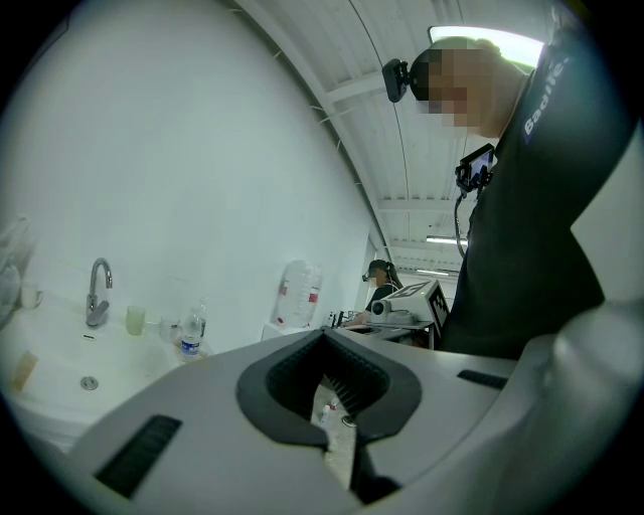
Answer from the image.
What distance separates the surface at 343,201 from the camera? 180.5 cm.
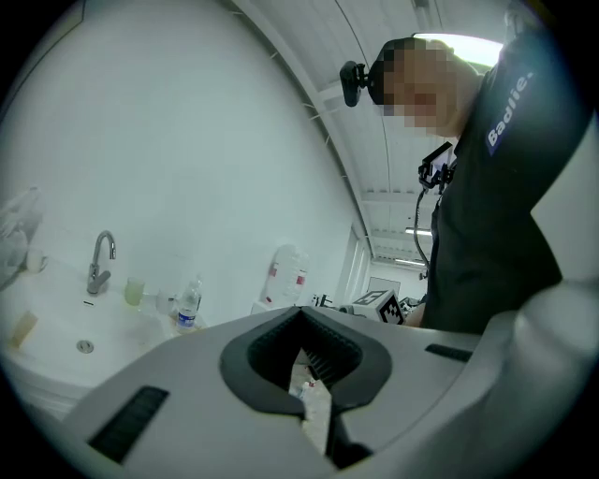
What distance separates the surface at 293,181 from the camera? 118.6 cm.
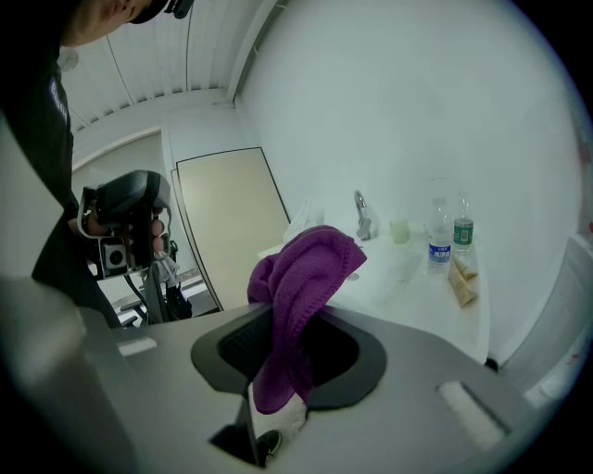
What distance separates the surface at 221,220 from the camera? 113.7 cm.
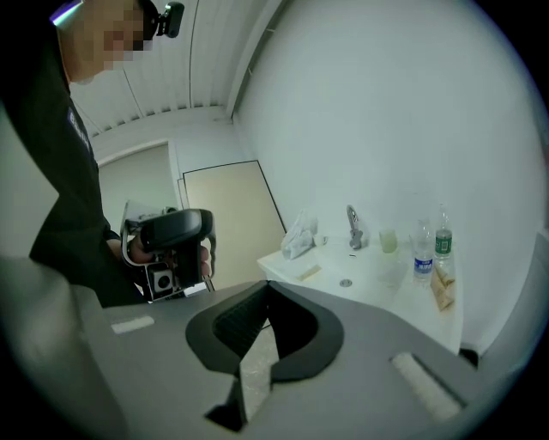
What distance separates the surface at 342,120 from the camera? 56.5 cm.
